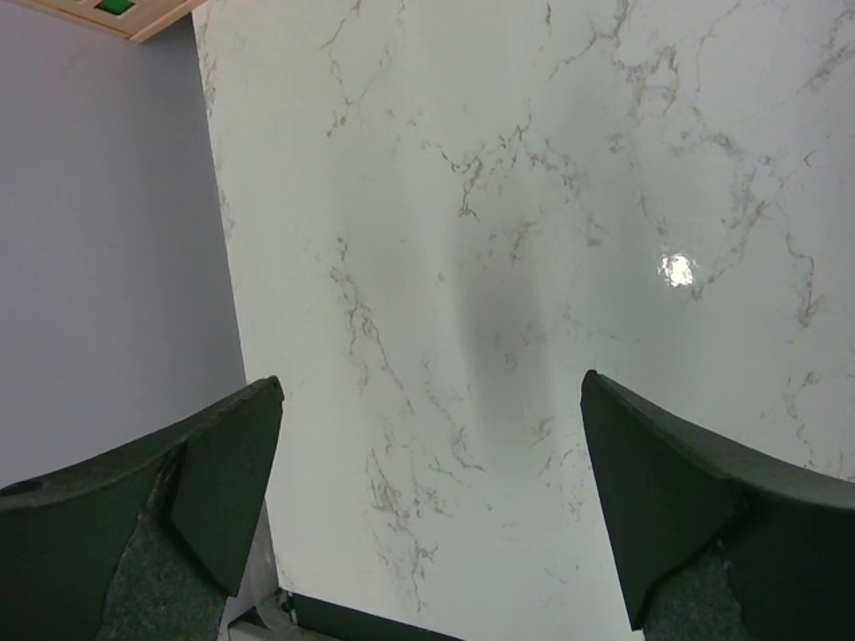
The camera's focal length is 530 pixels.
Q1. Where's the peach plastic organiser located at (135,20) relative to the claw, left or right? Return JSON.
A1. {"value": "left"}

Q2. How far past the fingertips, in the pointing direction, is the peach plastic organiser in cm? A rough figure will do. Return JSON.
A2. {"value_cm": 25}

